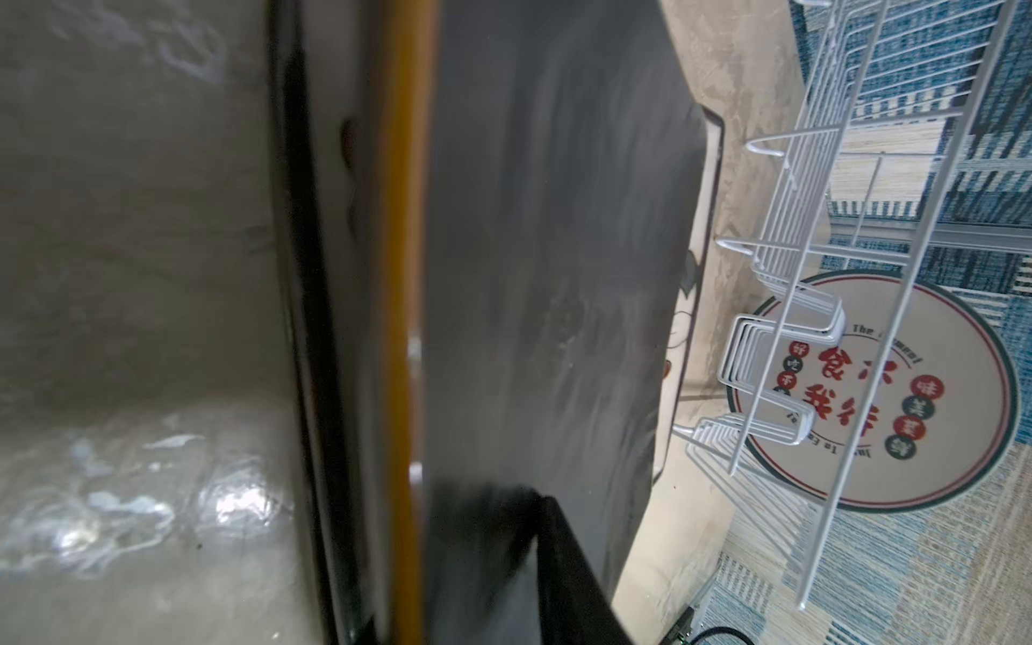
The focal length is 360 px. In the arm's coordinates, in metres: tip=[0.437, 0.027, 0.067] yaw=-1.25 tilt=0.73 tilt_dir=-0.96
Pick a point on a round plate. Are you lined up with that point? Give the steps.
Round plate: pixel (919, 449)
Going straight down, the gripper lands at: (397, 428)
Offset right in the picture ≈ 0.363 m
Offset up in the picture ≈ -0.101 m
Picture right, in the arm's axes = (cos(yaw), sin(yaw)) = (cos(-1.25), sin(-1.25)) = (0.315, -0.949)
Picture up, in the arm's axes = (-sin(yaw), cos(yaw)) = (0.949, 0.315)
Move = offset right * picture right + offset up * picture up = 0.363 * (0.315, -0.949) + (-0.101) * (0.949, 0.315) = (0.018, -0.376) m
Goal = tip + move = (0.437, 0.027) + (0.018, -0.376) = (0.455, -0.349) m
Length of the move = sqrt(0.018^2 + (-0.376)^2) = 0.376 m
Lined up (within 0.02 m)? 0.376 >= 0.02, so no
